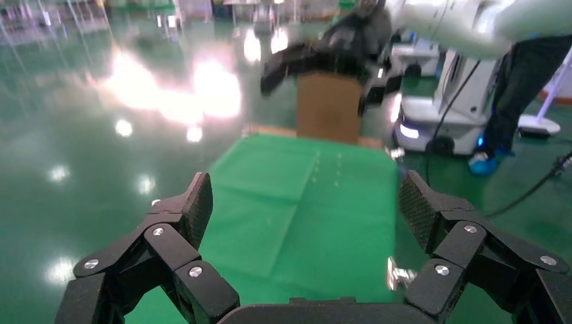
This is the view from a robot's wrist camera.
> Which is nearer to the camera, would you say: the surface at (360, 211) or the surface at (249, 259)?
surface at (249, 259)
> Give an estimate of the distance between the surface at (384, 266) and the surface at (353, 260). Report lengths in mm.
72
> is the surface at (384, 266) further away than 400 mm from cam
Yes.
